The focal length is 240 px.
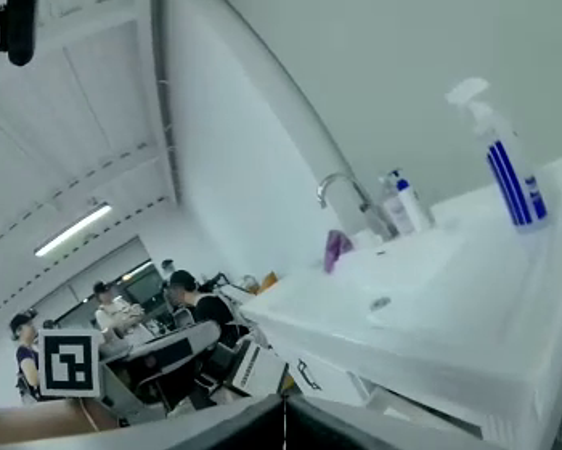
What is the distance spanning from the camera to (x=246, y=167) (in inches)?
59.73

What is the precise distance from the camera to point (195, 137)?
2.087 metres

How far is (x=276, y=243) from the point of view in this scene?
5.479ft

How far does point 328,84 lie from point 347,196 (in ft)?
1.540

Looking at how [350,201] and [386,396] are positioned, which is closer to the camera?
[386,396]

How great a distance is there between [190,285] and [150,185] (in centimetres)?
272.4

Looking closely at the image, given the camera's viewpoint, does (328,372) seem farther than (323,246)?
No

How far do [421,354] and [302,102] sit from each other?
44.97 inches

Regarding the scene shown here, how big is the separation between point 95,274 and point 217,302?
340.8 cm

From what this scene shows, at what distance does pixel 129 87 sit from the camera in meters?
1.971

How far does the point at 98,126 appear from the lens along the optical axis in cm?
210.4

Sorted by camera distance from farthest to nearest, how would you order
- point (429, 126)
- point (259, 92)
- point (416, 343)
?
point (259, 92), point (429, 126), point (416, 343)

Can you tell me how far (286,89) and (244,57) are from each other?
0.252 meters

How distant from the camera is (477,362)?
0.437ft

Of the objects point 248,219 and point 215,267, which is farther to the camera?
point 215,267

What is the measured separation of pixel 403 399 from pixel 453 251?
29.6 cm

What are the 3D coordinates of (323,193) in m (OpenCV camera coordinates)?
(0.126, -0.095, 0.732)

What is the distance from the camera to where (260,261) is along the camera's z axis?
7.158 feet

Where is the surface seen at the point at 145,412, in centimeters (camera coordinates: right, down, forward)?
(-14.5, 18.5, 18.5)

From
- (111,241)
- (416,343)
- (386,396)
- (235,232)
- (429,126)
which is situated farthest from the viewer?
(111,241)

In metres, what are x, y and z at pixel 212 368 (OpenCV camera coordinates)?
(-0.082, 0.164, 0.245)

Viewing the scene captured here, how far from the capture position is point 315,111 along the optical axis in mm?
1077

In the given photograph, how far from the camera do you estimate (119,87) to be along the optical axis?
1898 millimetres
